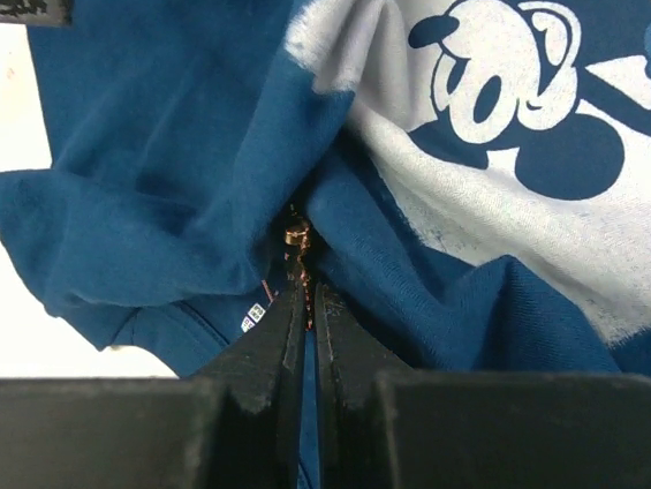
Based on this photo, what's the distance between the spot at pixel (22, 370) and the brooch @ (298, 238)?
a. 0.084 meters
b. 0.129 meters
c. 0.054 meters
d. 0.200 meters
d. 0.200 meters

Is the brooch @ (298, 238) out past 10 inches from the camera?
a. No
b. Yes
a. No

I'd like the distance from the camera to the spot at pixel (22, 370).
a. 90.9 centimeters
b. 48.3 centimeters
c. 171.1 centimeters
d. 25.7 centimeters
d. 25.7 centimeters

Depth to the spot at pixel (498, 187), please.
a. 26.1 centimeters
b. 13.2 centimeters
b. 13.2 centimeters

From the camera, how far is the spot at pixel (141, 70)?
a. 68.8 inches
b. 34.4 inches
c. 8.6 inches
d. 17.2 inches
c. 8.6 inches

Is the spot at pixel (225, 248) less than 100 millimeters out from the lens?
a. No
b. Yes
a. No

